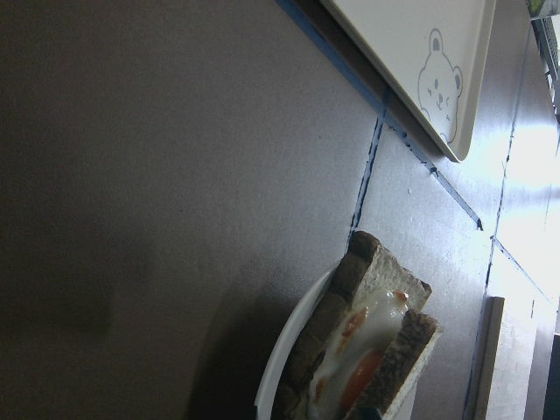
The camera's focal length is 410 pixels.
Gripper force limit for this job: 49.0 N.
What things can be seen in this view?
There is a plate holding bread with an egg, a light tray with a bear drawing, a flat wooden-looking piece, and blue lines on the surface.
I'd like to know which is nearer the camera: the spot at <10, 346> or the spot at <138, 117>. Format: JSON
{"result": "spot at <10, 346>"}
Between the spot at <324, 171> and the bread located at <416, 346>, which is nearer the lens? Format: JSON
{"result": "bread located at <416, 346>"}
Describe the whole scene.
A plate of sliced bread with what looks like an egg between the slices sits on a grey surface marked with blue lines. A pale tray with a bear drawing lies near the top, and a light wooden-looking piece is at the lower right. The left side is dim, while the right side is lit more brightly.
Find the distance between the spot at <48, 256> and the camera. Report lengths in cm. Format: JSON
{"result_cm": 15.7}
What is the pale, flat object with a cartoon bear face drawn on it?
A tray
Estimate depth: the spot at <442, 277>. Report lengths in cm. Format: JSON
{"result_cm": 47.1}
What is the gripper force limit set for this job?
49.0 N
